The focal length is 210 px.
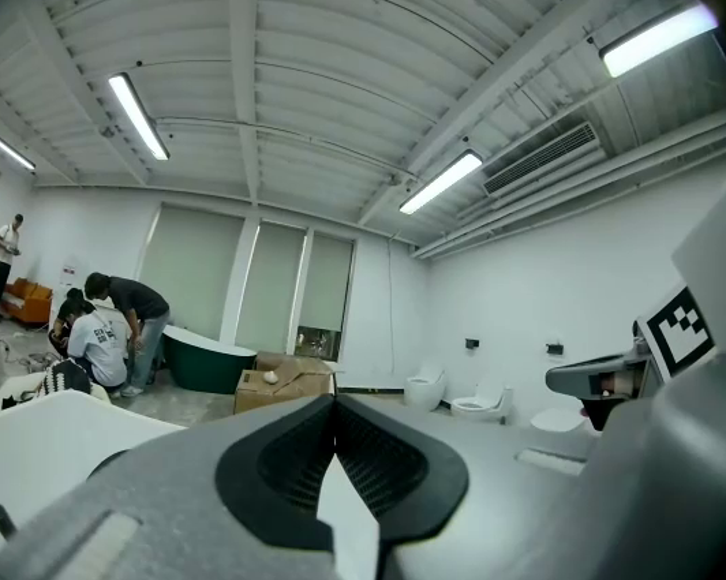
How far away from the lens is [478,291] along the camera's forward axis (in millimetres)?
3007

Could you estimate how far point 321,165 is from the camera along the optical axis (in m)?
2.36

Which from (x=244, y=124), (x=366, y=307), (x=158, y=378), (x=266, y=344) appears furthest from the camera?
(x=366, y=307)

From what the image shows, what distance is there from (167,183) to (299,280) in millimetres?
2777

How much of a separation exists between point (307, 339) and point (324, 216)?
2044mm

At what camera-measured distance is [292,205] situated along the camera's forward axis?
9.907 feet

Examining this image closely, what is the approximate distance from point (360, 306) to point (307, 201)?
6.485ft

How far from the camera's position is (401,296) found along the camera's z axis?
3840 mm

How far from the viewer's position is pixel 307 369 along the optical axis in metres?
1.71

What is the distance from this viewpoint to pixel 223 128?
1.63 metres

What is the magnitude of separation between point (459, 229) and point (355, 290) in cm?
190.7

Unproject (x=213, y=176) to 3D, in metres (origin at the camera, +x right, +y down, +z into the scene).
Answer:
(-2.244, -1.780, 2.440)

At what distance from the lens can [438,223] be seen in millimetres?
3428

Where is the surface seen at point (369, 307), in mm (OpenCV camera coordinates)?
(110, 308, 3575)

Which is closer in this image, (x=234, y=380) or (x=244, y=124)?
(x=244, y=124)

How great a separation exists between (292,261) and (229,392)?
2191 millimetres

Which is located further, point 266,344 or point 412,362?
point 412,362

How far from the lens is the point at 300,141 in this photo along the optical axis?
1.95 m

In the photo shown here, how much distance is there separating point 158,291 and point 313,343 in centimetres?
267.1

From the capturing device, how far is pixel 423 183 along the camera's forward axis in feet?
7.22

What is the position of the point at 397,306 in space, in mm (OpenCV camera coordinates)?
(643, 299, 3780)

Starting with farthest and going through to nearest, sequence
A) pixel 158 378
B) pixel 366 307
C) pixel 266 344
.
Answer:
pixel 366 307
pixel 266 344
pixel 158 378
